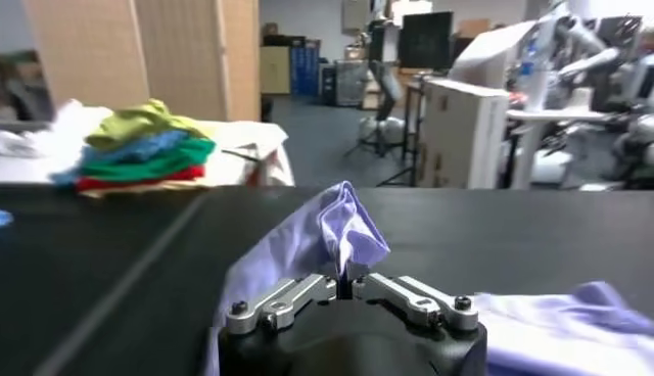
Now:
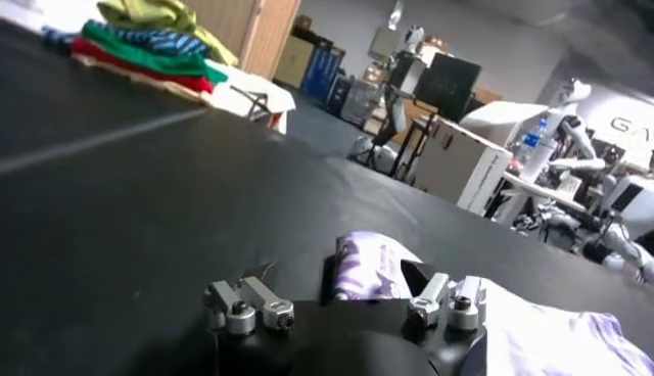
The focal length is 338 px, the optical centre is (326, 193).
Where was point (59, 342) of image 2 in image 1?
out of view
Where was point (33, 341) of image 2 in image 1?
out of view
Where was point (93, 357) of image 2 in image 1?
out of view
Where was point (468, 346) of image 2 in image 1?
on the gripper
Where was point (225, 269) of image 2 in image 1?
out of view
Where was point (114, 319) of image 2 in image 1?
out of view
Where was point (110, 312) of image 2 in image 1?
out of view
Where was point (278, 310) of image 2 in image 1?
moved
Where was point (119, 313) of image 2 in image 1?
out of view
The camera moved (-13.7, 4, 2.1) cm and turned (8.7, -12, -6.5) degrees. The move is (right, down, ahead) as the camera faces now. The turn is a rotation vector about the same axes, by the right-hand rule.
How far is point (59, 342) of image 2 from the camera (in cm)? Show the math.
In image 1: out of view, so can't triangulate
Estimated depth ≈ 16.5 cm
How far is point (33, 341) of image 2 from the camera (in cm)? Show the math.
In image 1: out of view, so can't triangulate
Estimated depth ≈ 16.3 cm
